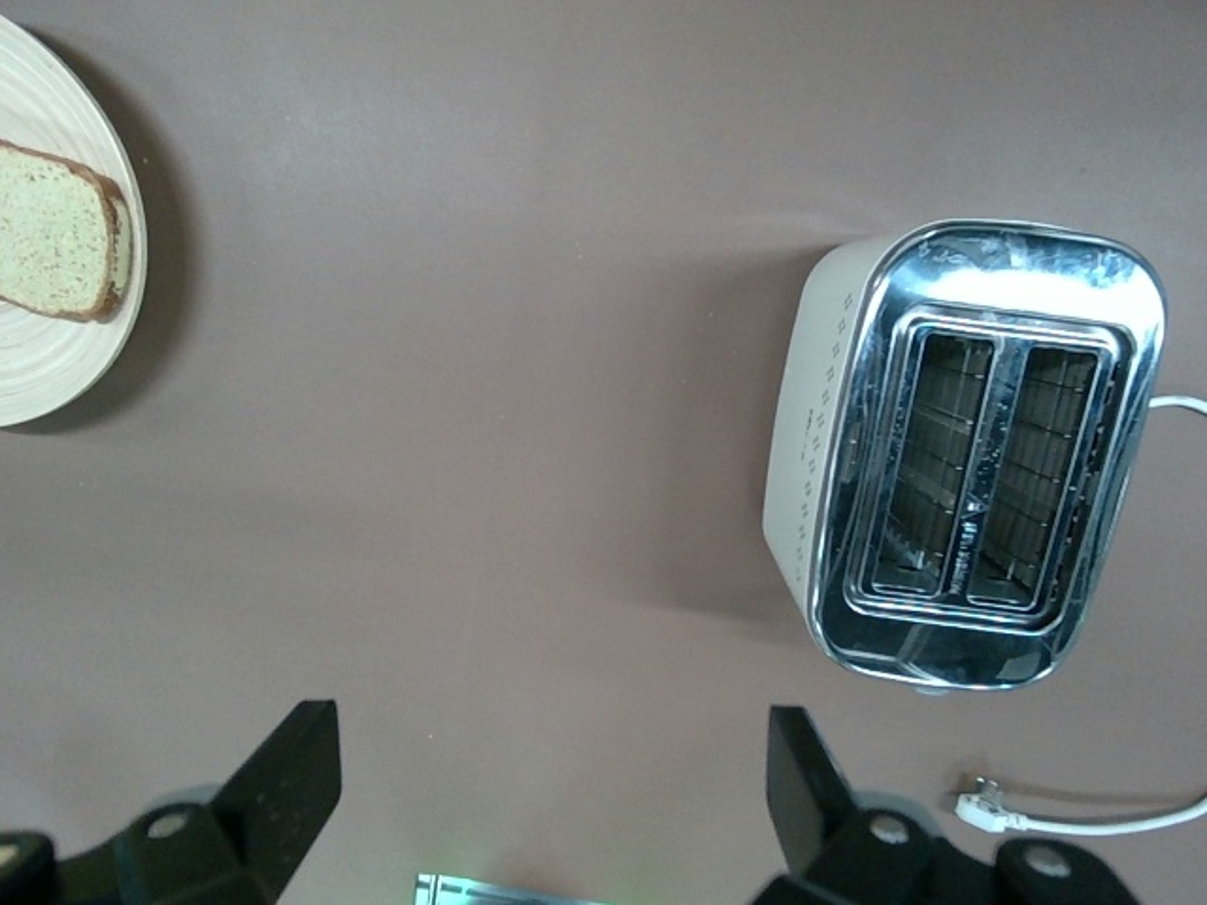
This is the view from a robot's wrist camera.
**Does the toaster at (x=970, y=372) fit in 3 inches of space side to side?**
no

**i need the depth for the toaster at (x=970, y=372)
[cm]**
The toaster at (x=970, y=372) sits about 37.7 centimeters away.

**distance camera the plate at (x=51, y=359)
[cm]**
It's about 55.3 centimeters away.

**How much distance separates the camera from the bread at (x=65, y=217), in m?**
I'd say 0.507 meters.

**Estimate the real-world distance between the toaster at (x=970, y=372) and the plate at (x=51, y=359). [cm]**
About 63.9 centimeters, straight-line.

